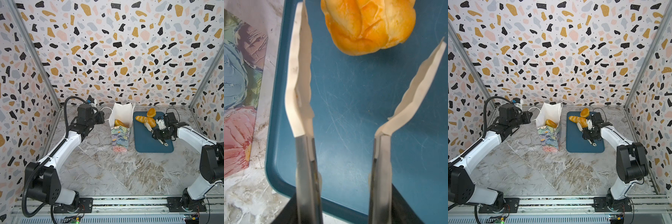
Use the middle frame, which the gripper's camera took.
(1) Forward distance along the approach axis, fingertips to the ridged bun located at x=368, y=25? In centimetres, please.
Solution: Roughly 7.6 cm
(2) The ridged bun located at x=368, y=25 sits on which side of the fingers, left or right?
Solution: Right
